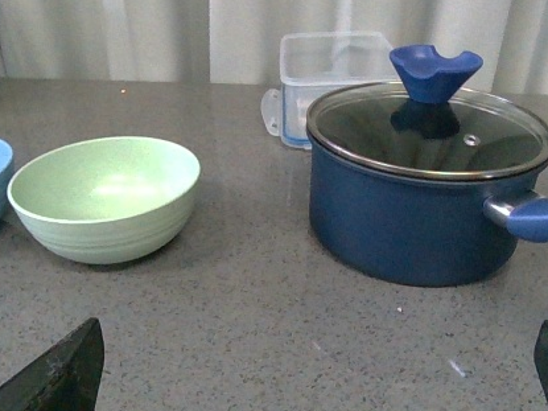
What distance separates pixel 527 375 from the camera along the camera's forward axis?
29.2cm

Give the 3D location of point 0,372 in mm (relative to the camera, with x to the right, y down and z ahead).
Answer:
(-155, 94, 291)

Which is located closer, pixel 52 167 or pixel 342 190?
pixel 342 190

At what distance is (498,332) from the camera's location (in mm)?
322

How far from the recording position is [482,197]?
319 millimetres

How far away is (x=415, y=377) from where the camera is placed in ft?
0.952

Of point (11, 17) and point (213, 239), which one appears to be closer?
point (213, 239)

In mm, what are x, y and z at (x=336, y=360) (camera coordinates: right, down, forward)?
(36, 89, 300)

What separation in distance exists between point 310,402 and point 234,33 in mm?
565

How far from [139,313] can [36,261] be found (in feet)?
0.346

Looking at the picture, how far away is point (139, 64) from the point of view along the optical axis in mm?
753

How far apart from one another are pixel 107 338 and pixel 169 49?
52.6cm

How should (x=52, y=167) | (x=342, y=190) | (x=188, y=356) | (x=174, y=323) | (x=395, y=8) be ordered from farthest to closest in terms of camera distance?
1. (x=395, y=8)
2. (x=52, y=167)
3. (x=342, y=190)
4. (x=174, y=323)
5. (x=188, y=356)

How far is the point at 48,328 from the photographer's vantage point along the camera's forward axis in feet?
1.057

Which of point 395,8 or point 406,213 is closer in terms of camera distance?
point 406,213

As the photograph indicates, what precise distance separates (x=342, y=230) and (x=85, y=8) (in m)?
0.563

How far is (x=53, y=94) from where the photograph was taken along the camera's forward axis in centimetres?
72.8

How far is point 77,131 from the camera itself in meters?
0.611

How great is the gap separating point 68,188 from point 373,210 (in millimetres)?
241

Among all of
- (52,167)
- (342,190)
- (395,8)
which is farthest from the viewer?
(395,8)

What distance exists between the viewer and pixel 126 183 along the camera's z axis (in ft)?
1.440

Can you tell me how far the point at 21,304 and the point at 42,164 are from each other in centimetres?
11.3

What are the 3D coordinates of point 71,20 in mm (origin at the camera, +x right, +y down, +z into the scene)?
(-289, -265, 749)
